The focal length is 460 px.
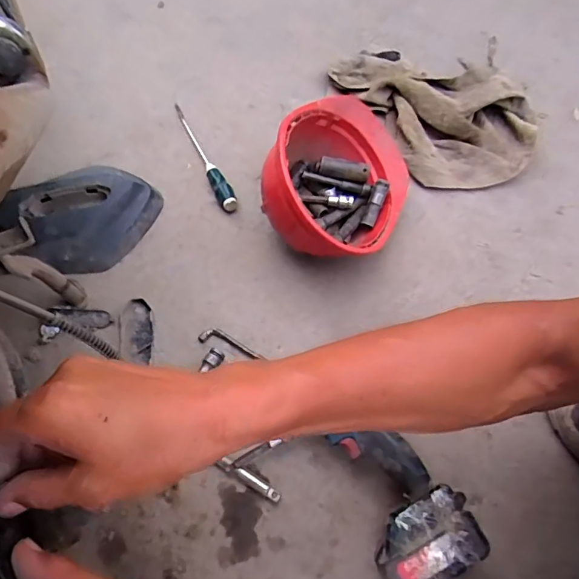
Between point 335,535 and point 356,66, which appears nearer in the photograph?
point 335,535

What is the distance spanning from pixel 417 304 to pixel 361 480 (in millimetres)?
273

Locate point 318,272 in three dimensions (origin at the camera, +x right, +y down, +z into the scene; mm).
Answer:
(46, -27, 723)

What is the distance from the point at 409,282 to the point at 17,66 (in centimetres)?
57.7

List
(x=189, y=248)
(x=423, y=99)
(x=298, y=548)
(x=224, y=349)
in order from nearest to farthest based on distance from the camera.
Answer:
(x=298, y=548)
(x=224, y=349)
(x=189, y=248)
(x=423, y=99)

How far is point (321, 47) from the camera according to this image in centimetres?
103.2

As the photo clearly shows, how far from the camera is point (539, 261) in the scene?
28.91 inches

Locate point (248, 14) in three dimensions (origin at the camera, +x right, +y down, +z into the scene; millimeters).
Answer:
(-90, -612, 1022)

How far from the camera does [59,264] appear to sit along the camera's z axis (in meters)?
0.693

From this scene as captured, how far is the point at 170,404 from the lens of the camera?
261mm

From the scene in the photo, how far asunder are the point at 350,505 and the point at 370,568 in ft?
0.228

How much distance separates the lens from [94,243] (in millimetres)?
710

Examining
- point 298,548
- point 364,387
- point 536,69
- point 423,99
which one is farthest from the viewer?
point 536,69

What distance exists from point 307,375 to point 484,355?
0.400 ft

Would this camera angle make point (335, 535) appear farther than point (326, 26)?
No

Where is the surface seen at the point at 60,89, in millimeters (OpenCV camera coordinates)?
(-475, -416, 973)

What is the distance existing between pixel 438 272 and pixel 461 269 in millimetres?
40

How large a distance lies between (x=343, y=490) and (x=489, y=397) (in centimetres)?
31.9

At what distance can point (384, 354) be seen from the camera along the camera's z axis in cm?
29.9

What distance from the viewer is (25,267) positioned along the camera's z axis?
1.836ft

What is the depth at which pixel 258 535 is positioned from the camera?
0.546 m

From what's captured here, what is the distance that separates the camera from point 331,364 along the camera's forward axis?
0.954 ft

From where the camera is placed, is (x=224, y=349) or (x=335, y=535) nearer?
(x=335, y=535)
